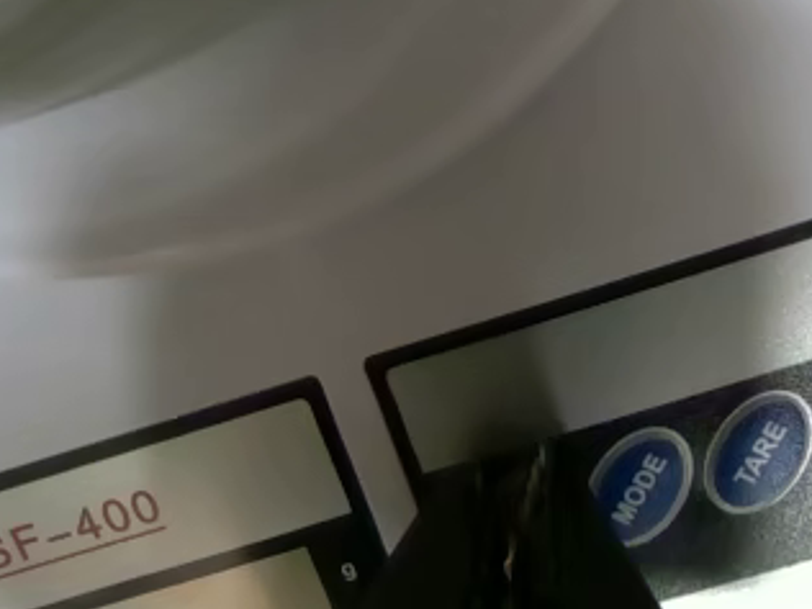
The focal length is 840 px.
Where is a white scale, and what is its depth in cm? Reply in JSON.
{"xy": [458, 224], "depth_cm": 9.1}
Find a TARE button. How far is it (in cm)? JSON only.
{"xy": [761, 453], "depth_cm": 9.4}
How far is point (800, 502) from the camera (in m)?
0.095
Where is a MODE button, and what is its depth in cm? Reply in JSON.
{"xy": [635, 481], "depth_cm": 9.5}
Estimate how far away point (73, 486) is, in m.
0.095
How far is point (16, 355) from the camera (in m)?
0.093
